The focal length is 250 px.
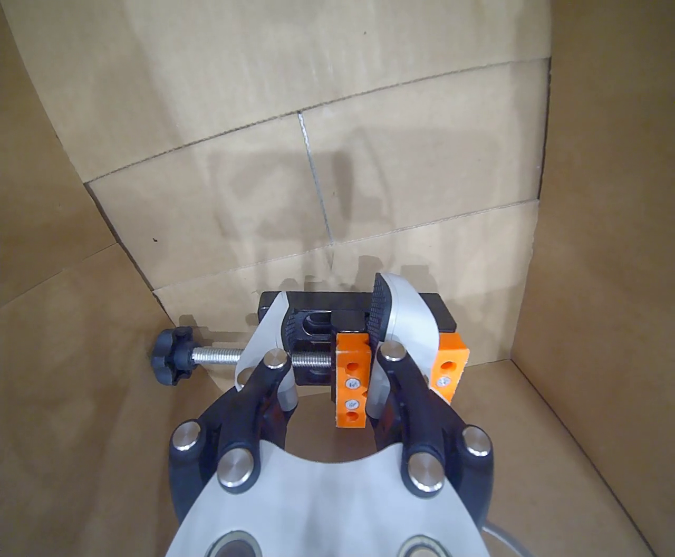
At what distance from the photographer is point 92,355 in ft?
0.364

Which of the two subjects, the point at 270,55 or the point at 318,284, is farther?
the point at 318,284

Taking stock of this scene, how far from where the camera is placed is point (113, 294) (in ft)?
0.419

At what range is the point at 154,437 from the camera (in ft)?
0.430

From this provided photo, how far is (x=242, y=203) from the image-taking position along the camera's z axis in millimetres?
127

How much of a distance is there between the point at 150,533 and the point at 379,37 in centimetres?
24.6

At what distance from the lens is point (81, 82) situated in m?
0.095

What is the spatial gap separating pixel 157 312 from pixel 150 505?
0.323 ft

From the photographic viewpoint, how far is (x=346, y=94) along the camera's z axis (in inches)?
4.25

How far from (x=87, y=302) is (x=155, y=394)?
0.061 m

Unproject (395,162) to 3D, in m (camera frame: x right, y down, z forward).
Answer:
(0.030, -0.056, 0.124)

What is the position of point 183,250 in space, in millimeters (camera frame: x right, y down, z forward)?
(-82, -14, 137)

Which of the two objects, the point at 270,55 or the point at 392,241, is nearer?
the point at 270,55

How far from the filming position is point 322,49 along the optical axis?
3.86 inches

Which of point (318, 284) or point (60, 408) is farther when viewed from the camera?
point (318, 284)

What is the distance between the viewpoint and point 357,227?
0.454 ft

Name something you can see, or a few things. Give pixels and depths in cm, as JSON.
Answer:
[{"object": "black-and-orange screw clamp", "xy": [349, 380], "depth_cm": 10.8}]

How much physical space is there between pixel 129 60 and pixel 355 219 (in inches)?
4.71
